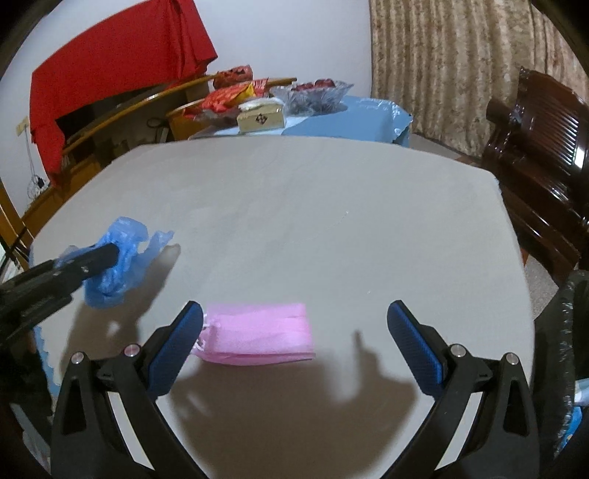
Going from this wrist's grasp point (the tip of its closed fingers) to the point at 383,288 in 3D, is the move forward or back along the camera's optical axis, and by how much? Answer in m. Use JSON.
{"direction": "forward", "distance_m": 0.050}

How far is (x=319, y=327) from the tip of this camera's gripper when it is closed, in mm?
48

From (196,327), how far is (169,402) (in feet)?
0.331

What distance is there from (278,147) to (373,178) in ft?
0.694

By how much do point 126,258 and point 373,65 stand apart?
103.91 inches

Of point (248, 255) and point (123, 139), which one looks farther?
point (123, 139)

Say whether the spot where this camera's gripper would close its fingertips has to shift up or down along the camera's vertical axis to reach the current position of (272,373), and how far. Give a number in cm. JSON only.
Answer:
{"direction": "down", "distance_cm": 5.8}

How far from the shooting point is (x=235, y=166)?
38.6 cm

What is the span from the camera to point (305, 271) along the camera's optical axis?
204 mm

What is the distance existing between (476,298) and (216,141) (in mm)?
615

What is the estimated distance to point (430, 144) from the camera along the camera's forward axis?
1.610 meters

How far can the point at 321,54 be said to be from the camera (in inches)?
58.06

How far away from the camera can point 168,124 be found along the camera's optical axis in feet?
3.888

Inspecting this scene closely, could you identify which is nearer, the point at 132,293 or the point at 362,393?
the point at 362,393

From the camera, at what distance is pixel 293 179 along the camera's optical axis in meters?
0.322

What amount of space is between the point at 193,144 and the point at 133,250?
51.5 centimetres

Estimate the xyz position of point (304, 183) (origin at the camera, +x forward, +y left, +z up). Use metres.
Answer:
(0.311, -0.013, 0.082)

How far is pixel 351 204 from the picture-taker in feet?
0.872

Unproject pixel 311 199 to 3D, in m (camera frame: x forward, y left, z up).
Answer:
(0.281, -0.020, 0.053)

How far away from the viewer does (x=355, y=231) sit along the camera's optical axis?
0.232m

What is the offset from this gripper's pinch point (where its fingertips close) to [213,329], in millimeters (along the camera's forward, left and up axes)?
(24, 63, -29)

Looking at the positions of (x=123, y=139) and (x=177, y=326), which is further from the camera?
(x=123, y=139)

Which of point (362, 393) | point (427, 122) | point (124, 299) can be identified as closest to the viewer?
point (362, 393)

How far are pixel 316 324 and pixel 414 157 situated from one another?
341 millimetres

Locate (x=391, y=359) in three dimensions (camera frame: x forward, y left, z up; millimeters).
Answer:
(137, -69, -85)

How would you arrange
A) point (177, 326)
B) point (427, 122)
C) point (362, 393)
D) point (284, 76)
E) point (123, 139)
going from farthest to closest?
point (427, 122) → point (284, 76) → point (123, 139) → point (362, 393) → point (177, 326)

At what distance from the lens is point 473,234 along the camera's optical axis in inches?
8.18
